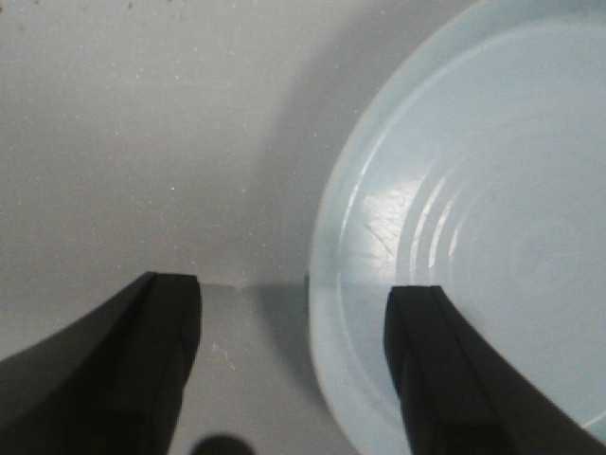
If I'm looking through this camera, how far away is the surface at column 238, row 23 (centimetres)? 13.3 centimetres
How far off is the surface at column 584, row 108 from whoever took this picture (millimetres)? 159 millimetres
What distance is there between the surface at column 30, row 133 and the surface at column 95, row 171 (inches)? 0.7 inches
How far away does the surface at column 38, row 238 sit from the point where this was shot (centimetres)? 13.3 centimetres
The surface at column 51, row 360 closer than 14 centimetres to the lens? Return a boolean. True
